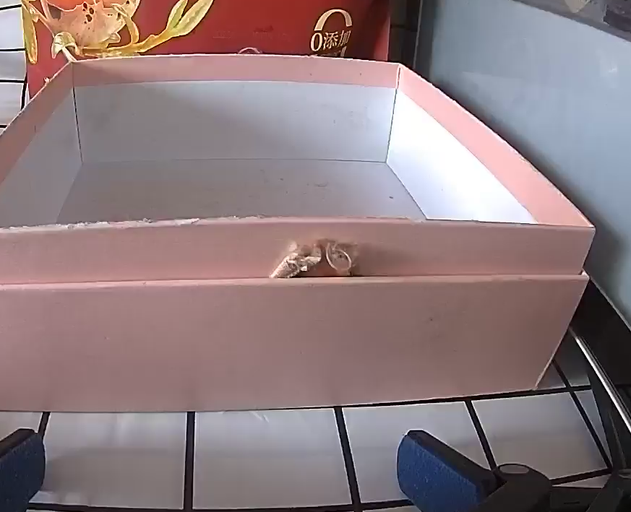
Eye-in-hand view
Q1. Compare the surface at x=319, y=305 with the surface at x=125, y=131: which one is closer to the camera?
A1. Looks like the surface at x=319, y=305.

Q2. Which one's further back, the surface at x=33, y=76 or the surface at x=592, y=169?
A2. the surface at x=33, y=76

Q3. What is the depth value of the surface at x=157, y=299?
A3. Depth: 135 mm.

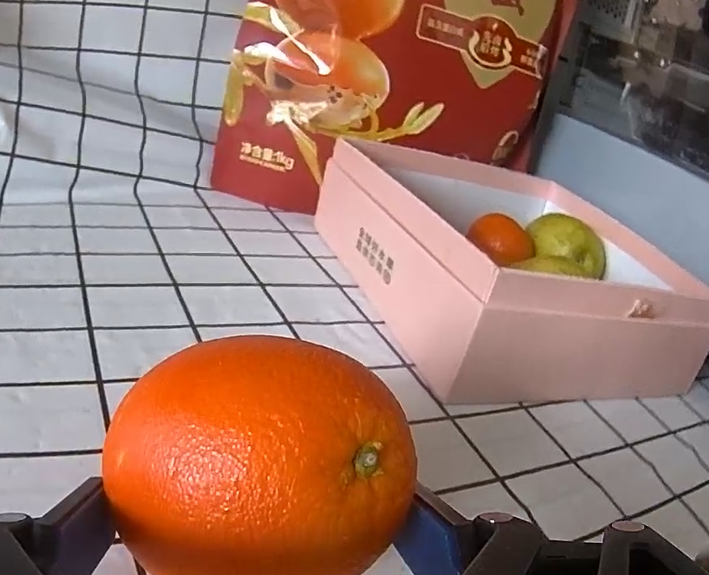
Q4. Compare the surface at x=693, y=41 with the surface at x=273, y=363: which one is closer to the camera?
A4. Looks like the surface at x=273, y=363.

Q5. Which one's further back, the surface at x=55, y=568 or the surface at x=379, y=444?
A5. the surface at x=379, y=444

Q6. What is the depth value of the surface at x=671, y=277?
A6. Depth: 368 mm.

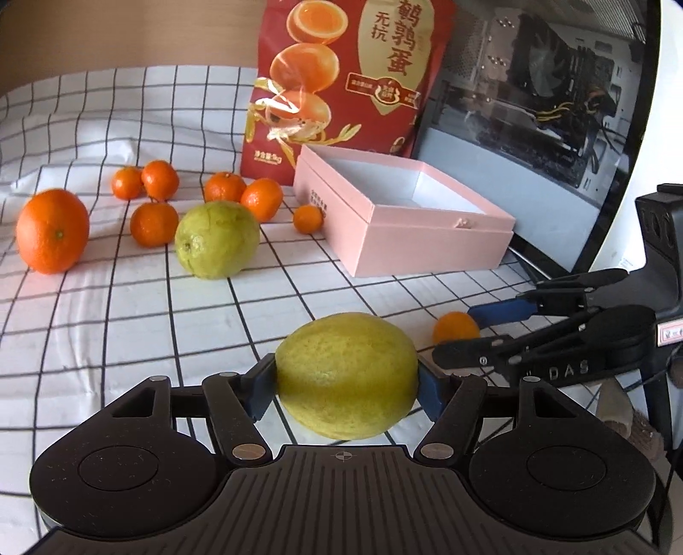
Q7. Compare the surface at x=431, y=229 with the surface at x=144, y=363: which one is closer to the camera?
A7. Looks like the surface at x=144, y=363.

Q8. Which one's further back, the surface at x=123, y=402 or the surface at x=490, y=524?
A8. the surface at x=123, y=402

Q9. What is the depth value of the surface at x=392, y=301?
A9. Depth: 258 mm.

